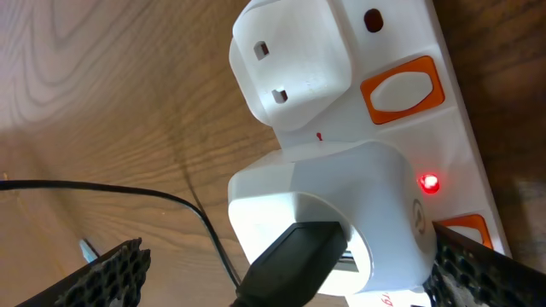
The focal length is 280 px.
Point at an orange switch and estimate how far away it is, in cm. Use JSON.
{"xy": [401, 88], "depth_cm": 8.4}
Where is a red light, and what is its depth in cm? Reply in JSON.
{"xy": [428, 181], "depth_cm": 9.0}
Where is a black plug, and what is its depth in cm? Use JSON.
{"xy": [294, 260], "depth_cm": 6.3}
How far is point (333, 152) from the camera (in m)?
0.082
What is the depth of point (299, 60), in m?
0.095
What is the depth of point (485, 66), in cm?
8.8
